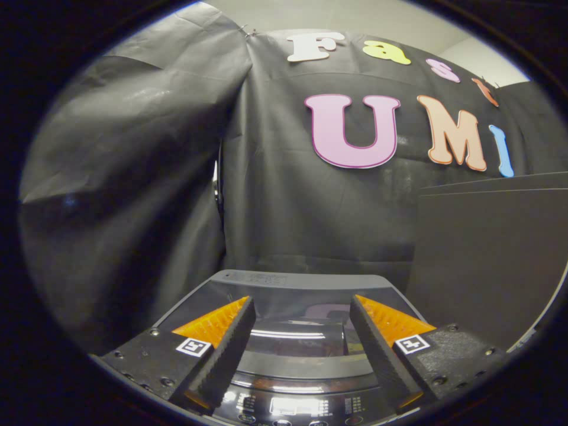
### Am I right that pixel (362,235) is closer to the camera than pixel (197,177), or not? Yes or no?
No.

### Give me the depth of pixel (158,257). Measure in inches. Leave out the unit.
14.0

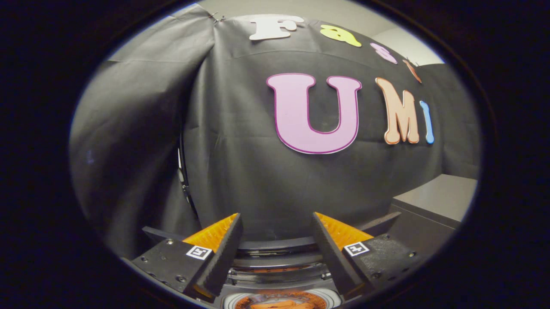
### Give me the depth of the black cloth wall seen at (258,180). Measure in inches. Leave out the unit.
16.2

